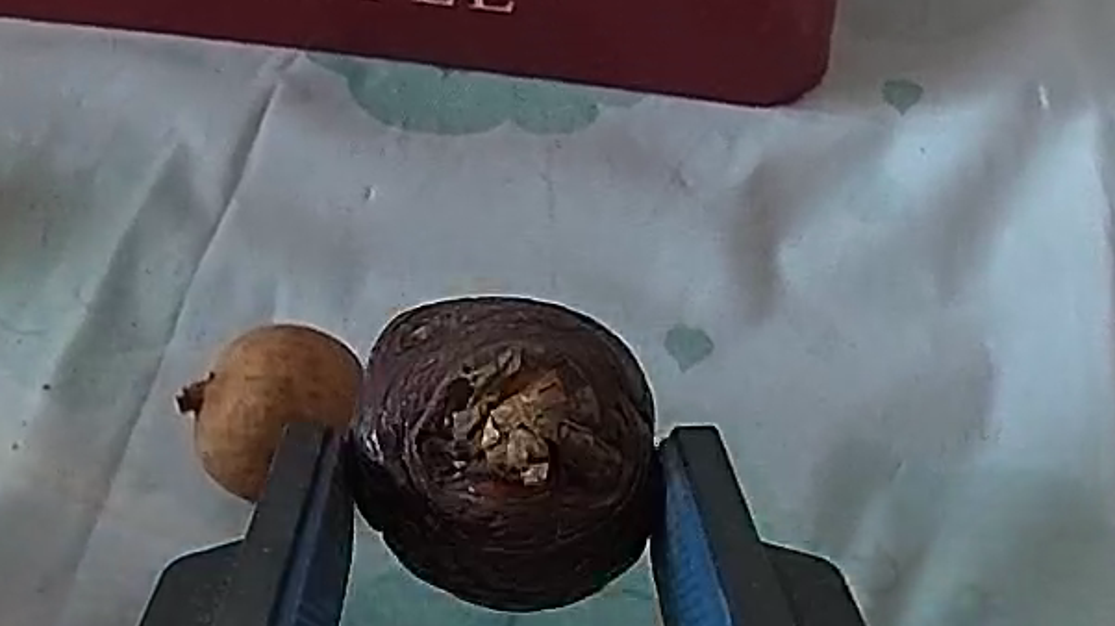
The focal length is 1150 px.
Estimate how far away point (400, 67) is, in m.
0.213
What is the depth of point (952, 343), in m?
0.164
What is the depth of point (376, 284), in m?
0.181
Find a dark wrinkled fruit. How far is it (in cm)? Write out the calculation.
Position in the image: (508, 419)
Endpoints: (505, 299), (505, 610)
Size in pixels = 610 - 299 = 311 px
Real size ≈ 3.3 cm
Distance from the camera = focal length · real size / size in pixels = 1150 · 3.3 / 311 = 12.2 cm
